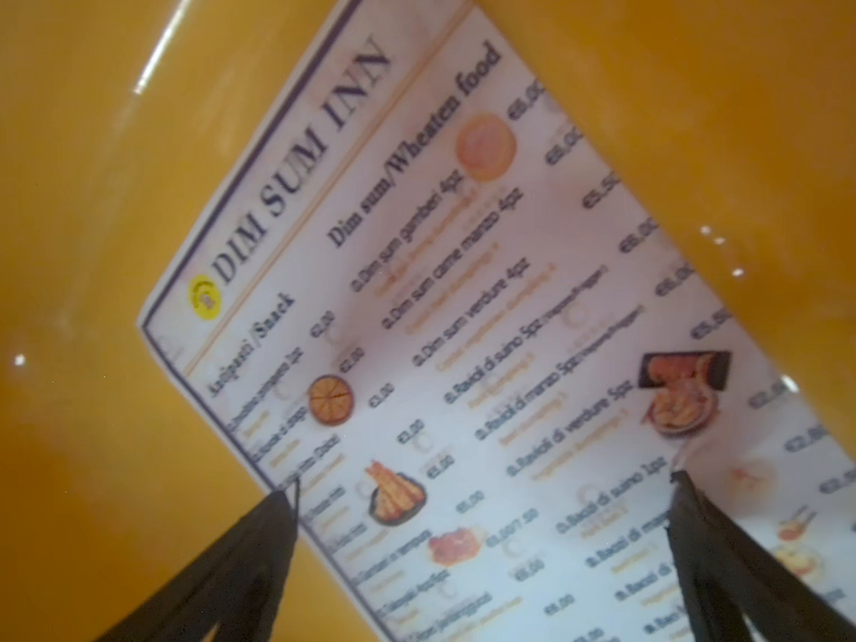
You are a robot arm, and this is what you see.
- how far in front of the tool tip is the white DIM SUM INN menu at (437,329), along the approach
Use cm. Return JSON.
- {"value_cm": 2.3}
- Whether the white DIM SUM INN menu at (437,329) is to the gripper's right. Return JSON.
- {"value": false}
